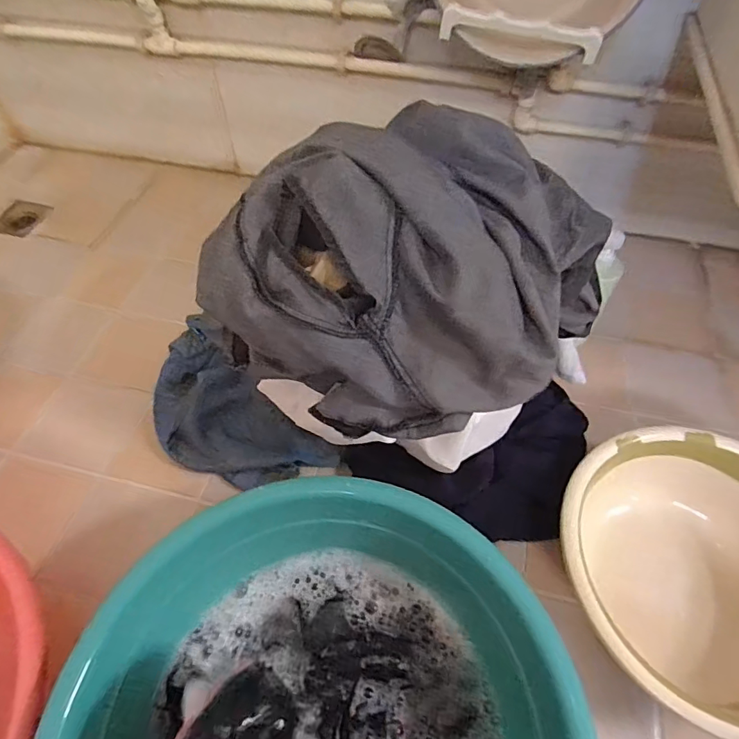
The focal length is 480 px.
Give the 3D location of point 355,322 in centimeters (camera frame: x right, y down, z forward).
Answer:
(-1.2, -4.2, 42.8)

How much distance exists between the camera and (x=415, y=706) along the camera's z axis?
48.9 centimetres

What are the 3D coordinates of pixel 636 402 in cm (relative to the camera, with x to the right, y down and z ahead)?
(44.2, 5.5, 80.4)

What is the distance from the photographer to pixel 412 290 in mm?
432

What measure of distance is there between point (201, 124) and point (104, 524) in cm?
86.5

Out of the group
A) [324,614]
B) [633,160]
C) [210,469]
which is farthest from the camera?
[633,160]

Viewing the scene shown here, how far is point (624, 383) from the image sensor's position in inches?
31.69

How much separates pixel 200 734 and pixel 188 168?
1.149m

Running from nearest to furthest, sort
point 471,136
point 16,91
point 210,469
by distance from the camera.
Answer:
point 471,136
point 210,469
point 16,91

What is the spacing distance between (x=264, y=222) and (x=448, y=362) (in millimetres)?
217

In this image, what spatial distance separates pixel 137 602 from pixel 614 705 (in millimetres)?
520

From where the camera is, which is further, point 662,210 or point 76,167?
point 76,167

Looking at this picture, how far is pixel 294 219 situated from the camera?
44.3 cm

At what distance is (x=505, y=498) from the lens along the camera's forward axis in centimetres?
63.6

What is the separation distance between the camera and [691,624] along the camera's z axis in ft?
1.896

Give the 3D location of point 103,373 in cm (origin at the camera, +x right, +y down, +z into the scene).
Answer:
(-46.0, 0.6, 83.8)

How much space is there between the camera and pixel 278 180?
18.23 inches

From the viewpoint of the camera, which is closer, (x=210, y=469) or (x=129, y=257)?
(x=210, y=469)

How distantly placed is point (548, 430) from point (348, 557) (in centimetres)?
32.9

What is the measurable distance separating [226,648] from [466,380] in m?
0.381

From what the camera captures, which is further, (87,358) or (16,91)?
(16,91)

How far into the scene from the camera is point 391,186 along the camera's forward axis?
436mm

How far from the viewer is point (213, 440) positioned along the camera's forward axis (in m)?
0.699
